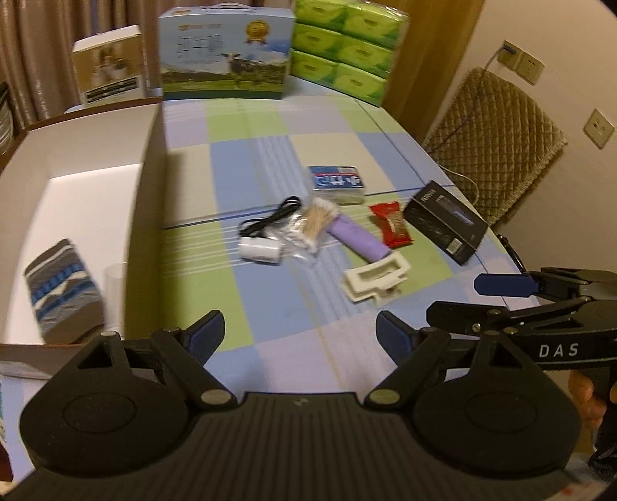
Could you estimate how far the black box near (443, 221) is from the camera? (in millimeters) roughly 370 millimeters
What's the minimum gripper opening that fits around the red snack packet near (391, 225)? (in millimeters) roughly 37 millimeters
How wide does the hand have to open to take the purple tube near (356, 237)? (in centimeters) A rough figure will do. roughly 3 centimeters
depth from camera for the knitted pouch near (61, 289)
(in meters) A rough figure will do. roughly 0.23 meters
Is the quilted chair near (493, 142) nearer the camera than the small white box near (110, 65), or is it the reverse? the small white box
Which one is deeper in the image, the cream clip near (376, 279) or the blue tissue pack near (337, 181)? the blue tissue pack
